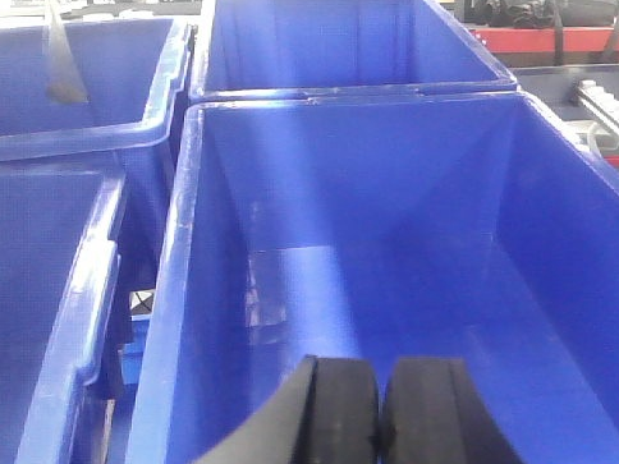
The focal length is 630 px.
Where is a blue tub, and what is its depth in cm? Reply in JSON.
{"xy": [285, 44], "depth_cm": 107.2}
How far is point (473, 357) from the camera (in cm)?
57.5
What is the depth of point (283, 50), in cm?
107.6
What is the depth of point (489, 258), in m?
0.70
